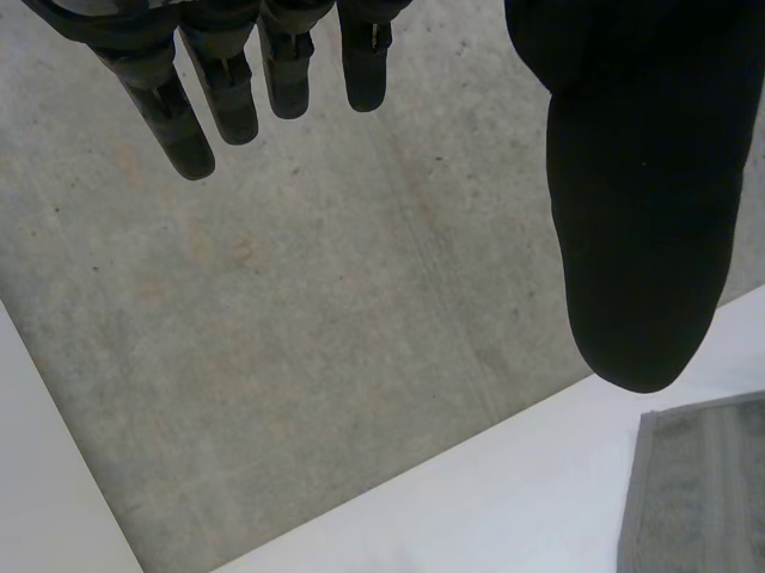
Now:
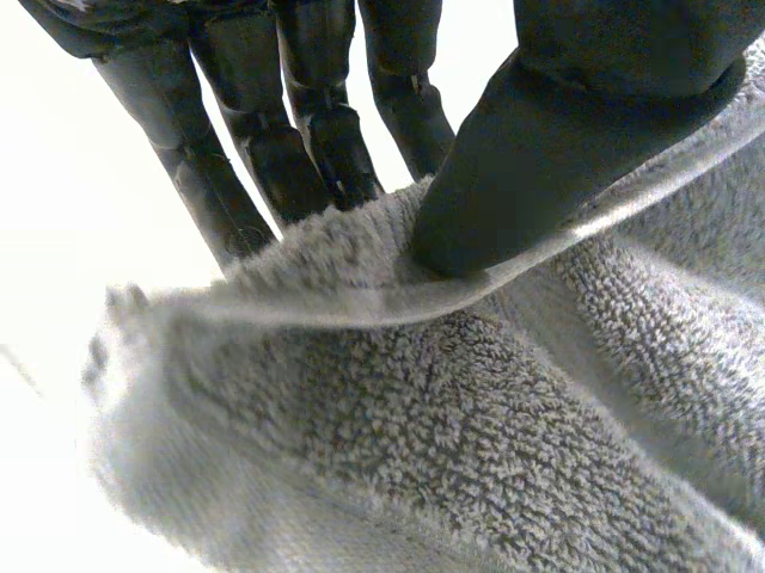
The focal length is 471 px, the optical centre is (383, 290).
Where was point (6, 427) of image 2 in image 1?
out of view
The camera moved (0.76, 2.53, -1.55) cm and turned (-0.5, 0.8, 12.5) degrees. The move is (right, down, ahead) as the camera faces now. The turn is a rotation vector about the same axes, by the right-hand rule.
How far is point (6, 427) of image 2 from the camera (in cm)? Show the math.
Same point in image 1: out of view, so can't triangulate
Depth by eye: about 57.4 cm
